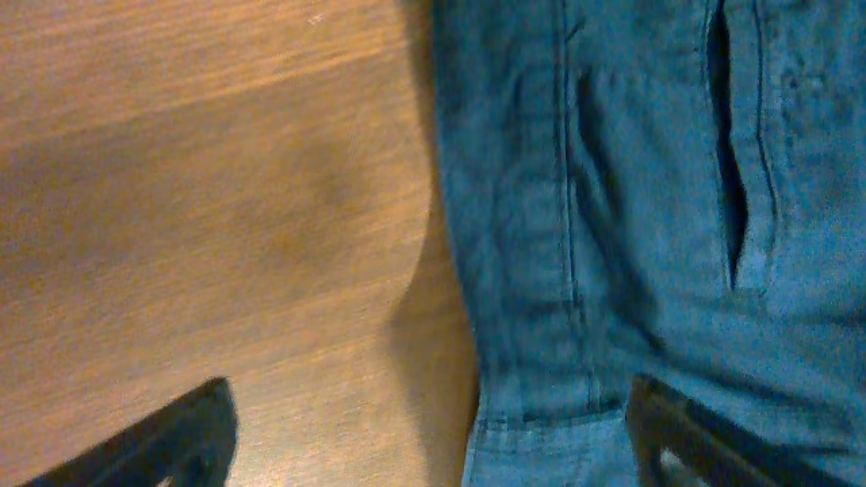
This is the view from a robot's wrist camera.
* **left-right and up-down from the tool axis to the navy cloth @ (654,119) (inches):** right 3.2 and up 1.7
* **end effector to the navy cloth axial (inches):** 3.6
